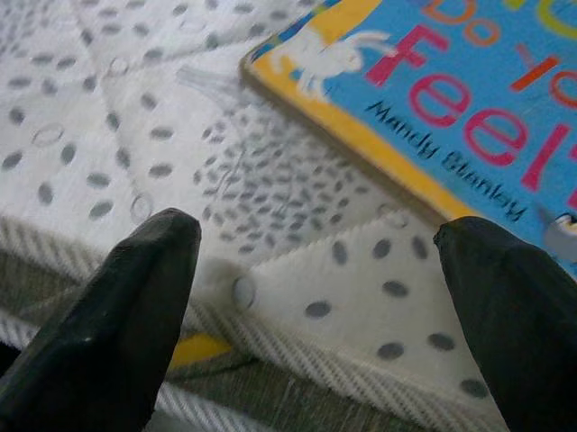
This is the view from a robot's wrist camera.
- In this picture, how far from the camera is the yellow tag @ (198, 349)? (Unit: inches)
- roughly 4.9 inches
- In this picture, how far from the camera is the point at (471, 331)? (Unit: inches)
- roughly 3.4 inches
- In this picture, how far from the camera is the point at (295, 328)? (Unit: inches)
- roughly 4.7 inches
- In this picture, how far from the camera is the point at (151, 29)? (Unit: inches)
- roughly 6.7 inches
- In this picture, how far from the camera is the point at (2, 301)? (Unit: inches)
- roughly 5.9 inches
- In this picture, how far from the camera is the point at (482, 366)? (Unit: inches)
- roughly 3.1 inches
